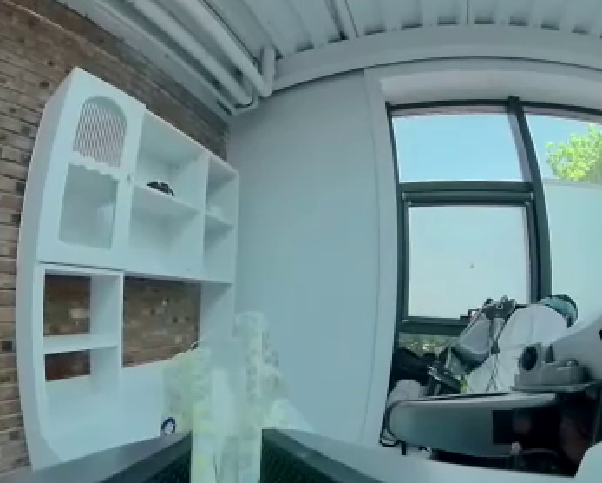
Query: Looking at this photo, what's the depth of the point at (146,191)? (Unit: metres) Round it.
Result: 0.92m
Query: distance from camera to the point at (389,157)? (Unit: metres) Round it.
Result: 1.63m
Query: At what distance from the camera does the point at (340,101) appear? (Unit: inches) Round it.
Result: 72in
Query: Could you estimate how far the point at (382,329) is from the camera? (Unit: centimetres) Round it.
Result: 140cm
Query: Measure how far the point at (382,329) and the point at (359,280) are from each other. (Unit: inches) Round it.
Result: 12in
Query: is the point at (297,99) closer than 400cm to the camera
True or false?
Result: True
